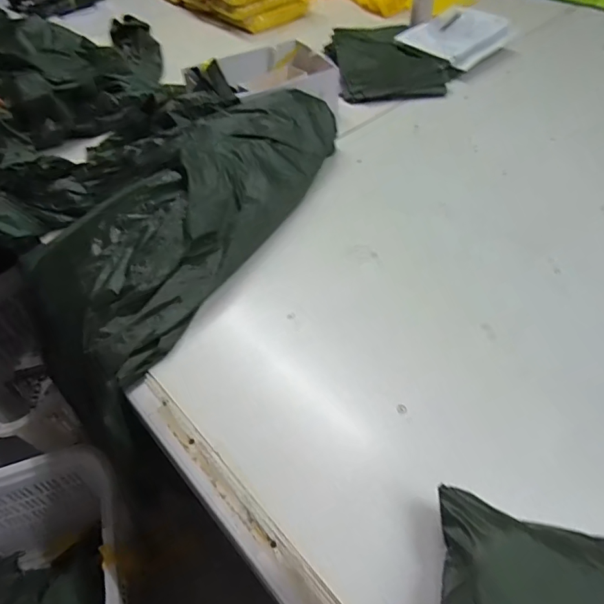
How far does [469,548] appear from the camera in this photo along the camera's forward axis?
0.474m

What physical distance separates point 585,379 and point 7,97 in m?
1.695

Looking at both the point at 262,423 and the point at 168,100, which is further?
the point at 168,100

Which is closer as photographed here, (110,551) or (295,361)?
(295,361)

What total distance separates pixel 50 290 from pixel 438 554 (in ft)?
2.624

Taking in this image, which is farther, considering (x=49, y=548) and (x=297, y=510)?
(x=49, y=548)

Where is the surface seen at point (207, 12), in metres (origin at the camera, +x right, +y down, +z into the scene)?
(-0.383, -1.177, 1.832)

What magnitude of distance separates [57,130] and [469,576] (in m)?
1.300

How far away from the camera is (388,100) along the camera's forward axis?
4.249ft

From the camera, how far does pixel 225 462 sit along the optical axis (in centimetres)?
62.6

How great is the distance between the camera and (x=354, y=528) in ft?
1.845

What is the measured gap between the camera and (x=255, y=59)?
132.2 centimetres

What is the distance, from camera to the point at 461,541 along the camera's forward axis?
0.483 meters

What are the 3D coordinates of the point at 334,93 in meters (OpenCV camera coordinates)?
(0.087, -0.570, 1.231)

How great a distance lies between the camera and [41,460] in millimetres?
1118

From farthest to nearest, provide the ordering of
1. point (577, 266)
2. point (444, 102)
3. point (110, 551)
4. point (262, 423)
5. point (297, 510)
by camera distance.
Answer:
point (444, 102), point (110, 551), point (577, 266), point (262, 423), point (297, 510)

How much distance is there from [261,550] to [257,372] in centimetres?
26.2

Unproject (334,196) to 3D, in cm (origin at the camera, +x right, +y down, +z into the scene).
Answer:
(7.4, -24.0, 102.7)

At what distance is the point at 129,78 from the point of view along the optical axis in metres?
1.328

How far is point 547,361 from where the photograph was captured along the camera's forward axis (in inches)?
28.03

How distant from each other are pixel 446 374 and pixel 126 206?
670mm

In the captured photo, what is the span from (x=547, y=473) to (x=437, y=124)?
3.008 feet

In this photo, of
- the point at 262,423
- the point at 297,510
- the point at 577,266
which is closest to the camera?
the point at 297,510
